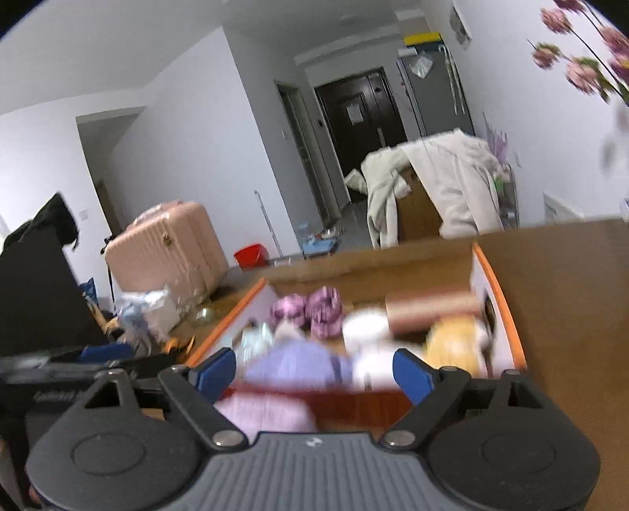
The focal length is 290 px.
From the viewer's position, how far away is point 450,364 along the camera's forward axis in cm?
20.6

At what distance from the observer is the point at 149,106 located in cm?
259.4

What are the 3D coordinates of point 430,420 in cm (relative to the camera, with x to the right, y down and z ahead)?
(2.7, 3.2, 6.0)

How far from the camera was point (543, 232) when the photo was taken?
17.32 inches

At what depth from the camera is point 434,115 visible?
7.564 ft

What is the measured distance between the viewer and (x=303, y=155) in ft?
11.46

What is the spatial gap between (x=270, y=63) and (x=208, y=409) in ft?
12.86

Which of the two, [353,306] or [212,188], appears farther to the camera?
[212,188]

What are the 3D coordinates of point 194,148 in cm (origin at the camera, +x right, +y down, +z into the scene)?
(-130.6, -146.6, 272.2)

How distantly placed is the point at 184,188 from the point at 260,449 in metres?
3.50

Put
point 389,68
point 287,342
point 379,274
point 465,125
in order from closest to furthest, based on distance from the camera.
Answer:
1. point 287,342
2. point 379,274
3. point 465,125
4. point 389,68

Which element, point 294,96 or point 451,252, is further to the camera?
point 294,96

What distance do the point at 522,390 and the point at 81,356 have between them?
0.29 metres

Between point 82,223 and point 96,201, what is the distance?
0.28 meters

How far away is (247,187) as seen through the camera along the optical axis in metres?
2.79

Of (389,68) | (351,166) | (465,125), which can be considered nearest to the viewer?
(465,125)

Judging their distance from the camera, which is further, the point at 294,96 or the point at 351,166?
the point at 351,166

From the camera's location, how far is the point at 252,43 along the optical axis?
8.068 feet

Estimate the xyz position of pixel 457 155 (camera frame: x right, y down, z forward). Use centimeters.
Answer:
(49.6, -45.1, 86.9)

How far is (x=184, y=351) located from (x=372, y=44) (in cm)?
478.4

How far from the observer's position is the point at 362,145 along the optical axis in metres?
4.21

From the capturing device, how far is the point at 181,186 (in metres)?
3.00

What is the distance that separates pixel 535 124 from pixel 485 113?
3.236 ft
